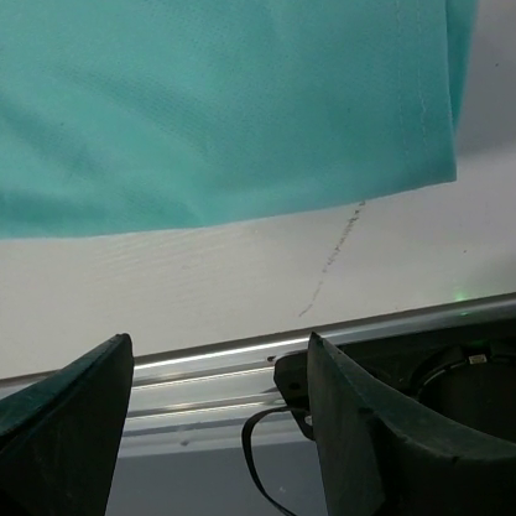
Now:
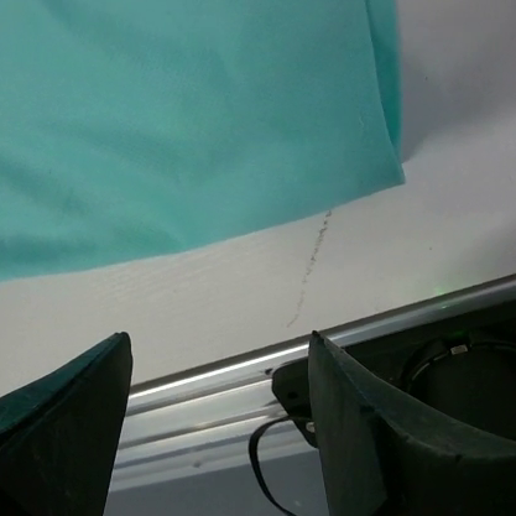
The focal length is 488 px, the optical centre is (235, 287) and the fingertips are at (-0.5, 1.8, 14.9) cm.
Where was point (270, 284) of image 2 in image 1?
[287, 270]
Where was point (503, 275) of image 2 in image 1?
out of view
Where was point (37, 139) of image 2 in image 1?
[51, 85]
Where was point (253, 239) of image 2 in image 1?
[276, 222]
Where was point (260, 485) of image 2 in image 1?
[250, 472]
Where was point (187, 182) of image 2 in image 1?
[214, 152]
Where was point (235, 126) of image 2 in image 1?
[276, 95]
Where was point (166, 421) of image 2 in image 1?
[157, 397]
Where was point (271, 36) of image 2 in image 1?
out of view
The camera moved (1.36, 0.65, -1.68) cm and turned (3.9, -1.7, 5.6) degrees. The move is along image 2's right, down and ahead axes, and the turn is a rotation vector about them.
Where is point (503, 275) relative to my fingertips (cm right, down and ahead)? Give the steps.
Same point in image 1: out of view, so can't triangulate
Depth: about 22.2 cm
Right of the camera = (x - centre x) * depth / focal length = (503 - 235) * 22.2 / 488 = 12.2 cm
Down from the camera = (y - centre y) * depth / focal length = (275 - 287) * 22.2 / 488 = -0.5 cm
Offset = (right, down, depth) - fingertips = (12.2, -0.5, 22.2) - (-0.5, 1.8, 14.9) = (12.7, -2.3, 7.3) cm
If I closed now, would that point be between the fingertips? no
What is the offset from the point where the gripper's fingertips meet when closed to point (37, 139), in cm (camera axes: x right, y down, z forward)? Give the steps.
Same point in image 1: (51, 85)
Lens distortion: small
With the camera's turn undone = (51, 85) rotated by (-3.9, 1.7, -5.6) degrees = (55, 142)
Shift in x = 55 - 37 = 18 px
Pixels from centre = 55 - 235 = -180 px
Depth = (focal length * move right - pixels from centre * move ahead) / shift = (488 * 1.36 - (-180) * (-1.68)) / 18 = (663.68 - 302.4) / 18 = 361.28 / 18 = 20.1 cm
Right of the camera = (x - centre x) * depth / focal length = (37 - 235) * 20.1 / 488 = -8.2 cm
Down from the camera = (y - centre y) * depth / focal length = (139 - 287) * 20.1 / 488 = -6.1 cm
Offset = (right, down, depth) - fingertips = (-8.2, -6.1, 20.1) - (-0.5, 1.8, 14.9) = (-7.7, -7.9, 5.2) cm
If I closed now, would that point be between the fingertips? no
